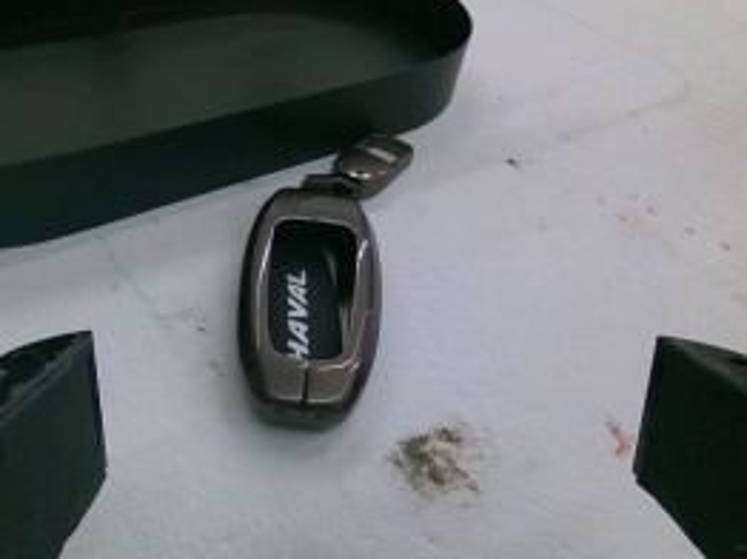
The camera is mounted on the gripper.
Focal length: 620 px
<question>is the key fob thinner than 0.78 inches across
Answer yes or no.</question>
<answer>no</answer>
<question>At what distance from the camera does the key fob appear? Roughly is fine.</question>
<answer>8 inches</answer>
